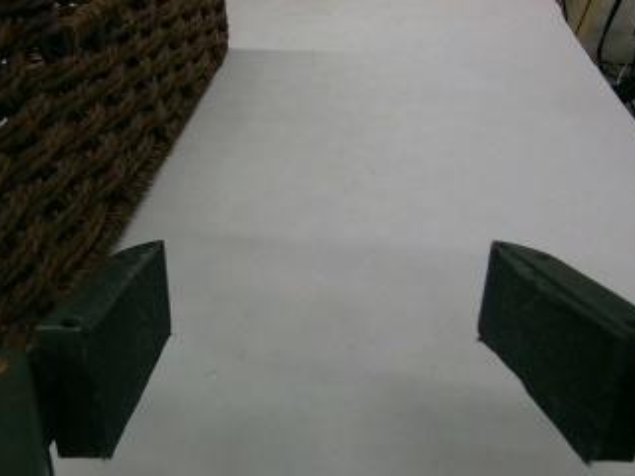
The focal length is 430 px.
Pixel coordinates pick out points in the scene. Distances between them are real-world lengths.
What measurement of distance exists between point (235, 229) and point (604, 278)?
139 millimetres

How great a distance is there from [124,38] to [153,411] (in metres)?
0.14

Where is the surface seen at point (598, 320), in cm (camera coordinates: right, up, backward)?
(4.3, -1.3, -7.0)

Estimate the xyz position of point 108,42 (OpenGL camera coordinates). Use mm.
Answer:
(-80, 74, -158)

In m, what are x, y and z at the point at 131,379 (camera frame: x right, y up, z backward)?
(-0.034, -0.026, -0.075)

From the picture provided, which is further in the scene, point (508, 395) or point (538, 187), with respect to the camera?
point (538, 187)

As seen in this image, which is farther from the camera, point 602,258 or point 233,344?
point 602,258

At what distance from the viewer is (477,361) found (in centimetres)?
13.7

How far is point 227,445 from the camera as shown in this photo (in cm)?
11.8

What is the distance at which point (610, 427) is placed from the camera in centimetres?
7.0

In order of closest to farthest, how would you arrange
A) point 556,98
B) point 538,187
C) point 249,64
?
1. point 538,187
2. point 556,98
3. point 249,64

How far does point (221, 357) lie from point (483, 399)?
80mm

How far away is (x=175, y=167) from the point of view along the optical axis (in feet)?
0.69

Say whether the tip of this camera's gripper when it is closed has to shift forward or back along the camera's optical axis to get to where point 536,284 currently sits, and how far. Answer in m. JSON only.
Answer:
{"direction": "back", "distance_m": 0.031}

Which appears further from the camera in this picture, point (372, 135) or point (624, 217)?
point (372, 135)

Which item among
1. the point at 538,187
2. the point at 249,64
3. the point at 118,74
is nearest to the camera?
the point at 118,74

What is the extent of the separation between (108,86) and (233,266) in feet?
0.28

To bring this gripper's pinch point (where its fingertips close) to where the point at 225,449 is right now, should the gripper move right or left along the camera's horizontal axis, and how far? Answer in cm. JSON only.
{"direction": "left", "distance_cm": 2.6}

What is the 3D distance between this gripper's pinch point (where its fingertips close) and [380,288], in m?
0.05

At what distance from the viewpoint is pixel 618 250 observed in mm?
170

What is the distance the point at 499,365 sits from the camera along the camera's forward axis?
0.14 meters

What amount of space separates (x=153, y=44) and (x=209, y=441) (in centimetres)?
17.1

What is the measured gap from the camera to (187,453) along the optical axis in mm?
116

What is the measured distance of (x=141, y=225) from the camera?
0.594 feet

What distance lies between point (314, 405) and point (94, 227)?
0.334 ft

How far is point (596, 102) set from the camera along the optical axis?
0.25m

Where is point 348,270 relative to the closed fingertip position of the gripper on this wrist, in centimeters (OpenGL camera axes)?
(1.0, -0.6, -5.0)
